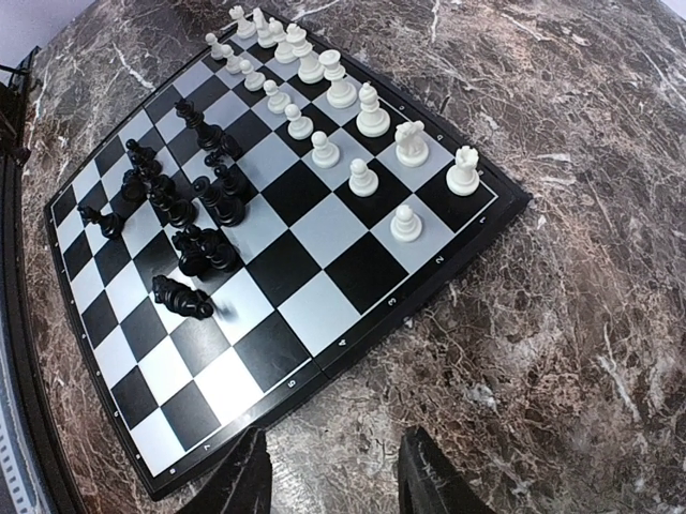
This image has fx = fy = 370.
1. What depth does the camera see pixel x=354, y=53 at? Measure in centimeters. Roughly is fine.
25cm
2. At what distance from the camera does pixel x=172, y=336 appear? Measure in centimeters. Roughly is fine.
20cm
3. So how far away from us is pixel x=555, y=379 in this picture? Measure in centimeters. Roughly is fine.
16cm
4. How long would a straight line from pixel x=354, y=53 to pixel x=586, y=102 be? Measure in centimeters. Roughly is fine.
18cm
